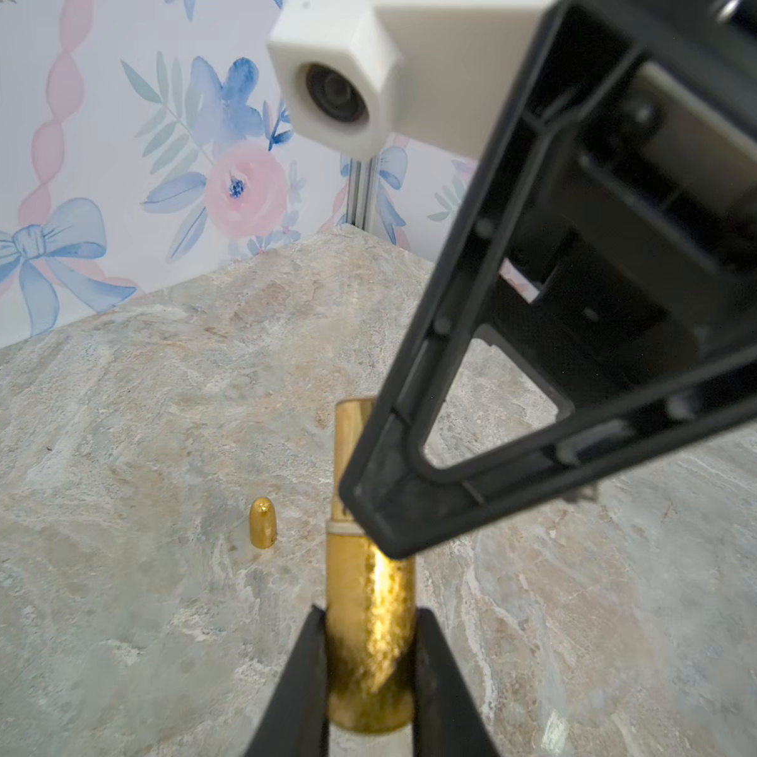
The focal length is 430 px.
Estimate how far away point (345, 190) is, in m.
0.747
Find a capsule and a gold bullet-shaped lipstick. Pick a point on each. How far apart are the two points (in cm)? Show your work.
Capsule: at (260, 511), depth ≈ 28.9 cm
Gold bullet-shaped lipstick: at (369, 581), depth ≈ 8.0 cm
Gap in the image plane ≈ 8.8 cm
Depth gap = 28.9 - 8.0 = 20.9 cm
Straight-line distance = √(gap in the image plane² + depth gap²) = √(8.8² + 20.9²) = 22.7 cm
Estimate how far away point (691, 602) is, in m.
0.322
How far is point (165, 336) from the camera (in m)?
0.460
